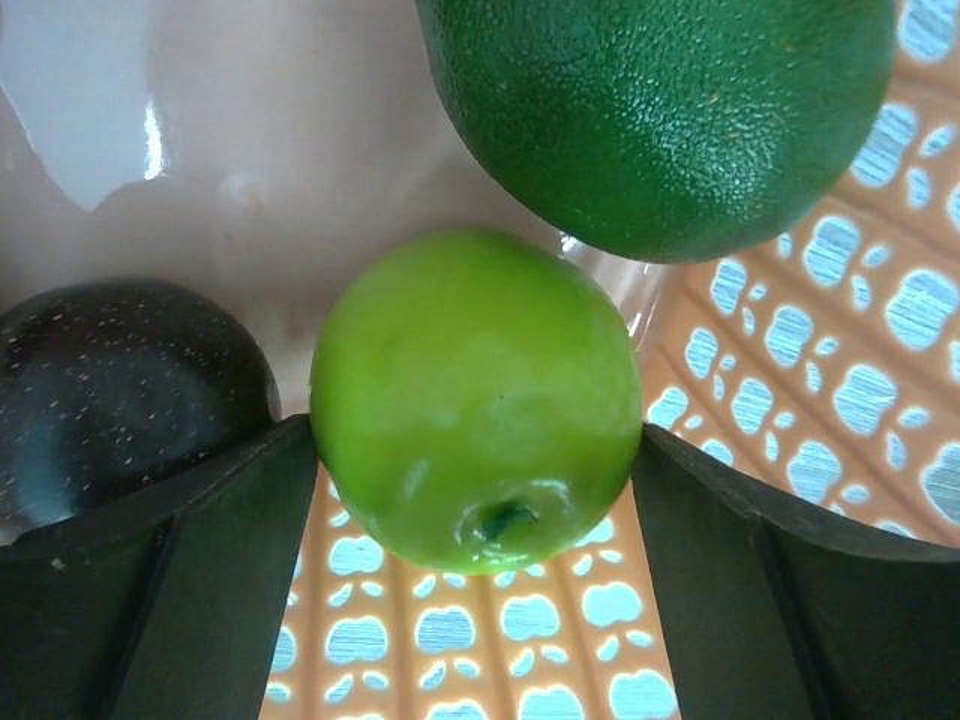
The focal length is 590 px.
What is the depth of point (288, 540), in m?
0.13
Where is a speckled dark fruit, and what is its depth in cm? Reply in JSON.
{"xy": [122, 377], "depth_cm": 10.9}
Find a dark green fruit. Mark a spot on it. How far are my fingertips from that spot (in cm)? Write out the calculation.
Where the fingertips would meet: at (471, 429), depth ~ 14.9 cm
Dark green fruit: at (660, 105), depth ~ 8.5 cm
Ahead = object depth - fingertip depth = 8.5 - 14.9 = -6.4 cm
Right of the fingertips ~ 2.8 cm
Down from the fingertips ~ -5.4 cm
Straight-line distance = sqrt(ahead**2 + right**2 + down**2) = sqrt((-6.4)**2 + 2.8**2 + (-5.4)**2) = 8.8 cm
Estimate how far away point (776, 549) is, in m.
0.08
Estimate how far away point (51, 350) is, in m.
0.11
